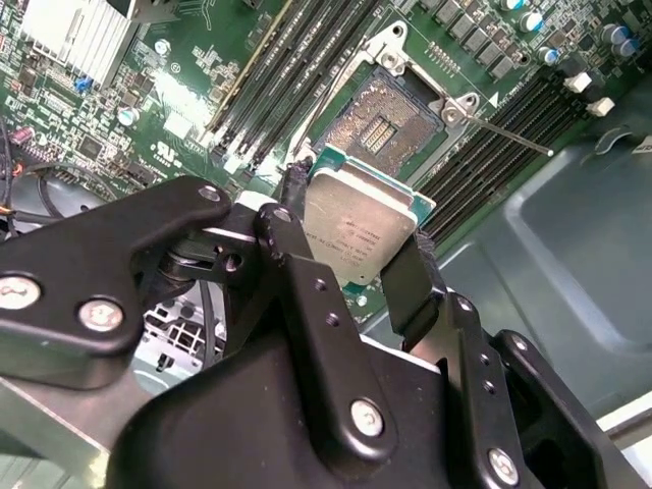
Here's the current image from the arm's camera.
whats closer to the camera the cpu at (359, 216) or the surface at (357, 56)

the cpu at (359, 216)

What is the distance between the camera and the surface at (445, 376) (cm)?

roughly 9.5 cm

Distance of the surface at (450, 150) from the lens (cm)?

roughly 23.9 cm

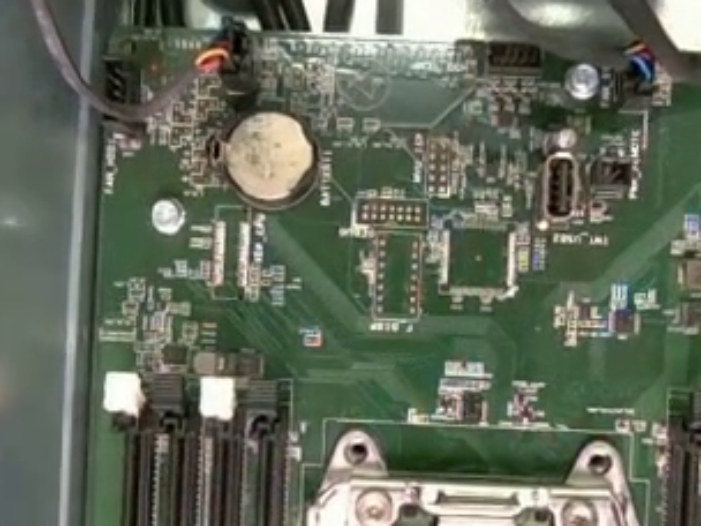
What is the distance between the camera and the lowered cpu cover at (466, 506) (cm)?

roughly 20.0 cm

Distance of the surface at (543, 56) from the lens (cm)?

roughly 20.9 cm

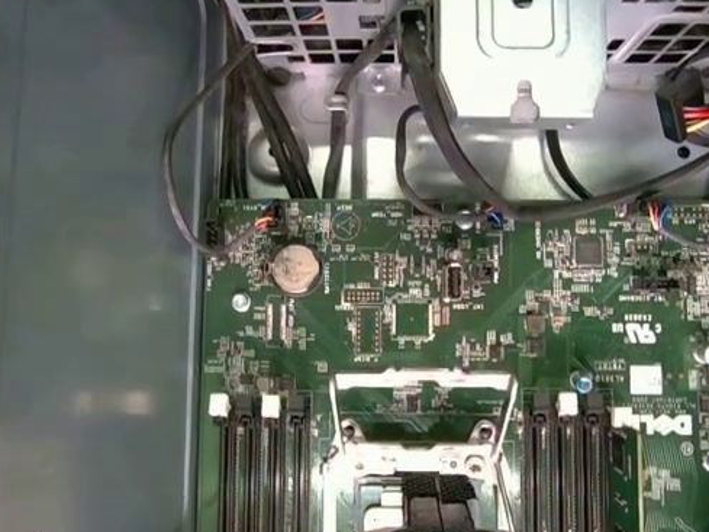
What is the distance between the camera and the surface at (199, 458) (cm)?

roughly 24.2 cm

Distance of the cover at (426, 377) from the lens (cm)?

roughly 23.8 cm

